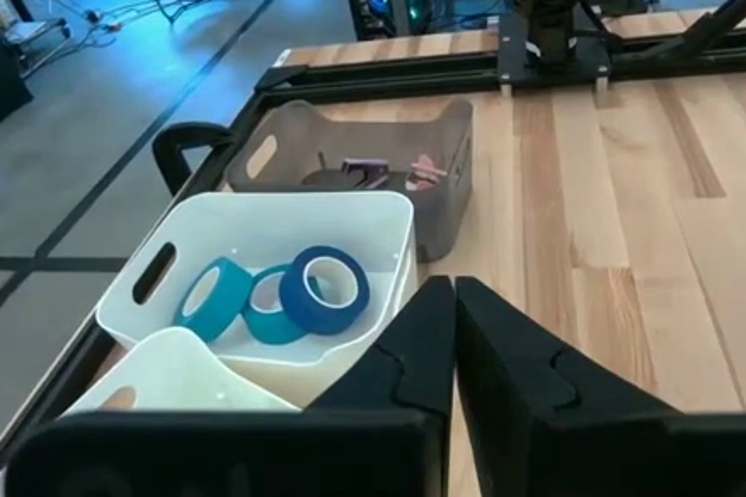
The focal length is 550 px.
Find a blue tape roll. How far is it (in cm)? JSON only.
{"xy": [322, 317], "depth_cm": 37.7}
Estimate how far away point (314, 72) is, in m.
0.74
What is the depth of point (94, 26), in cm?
389.4
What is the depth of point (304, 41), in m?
3.18
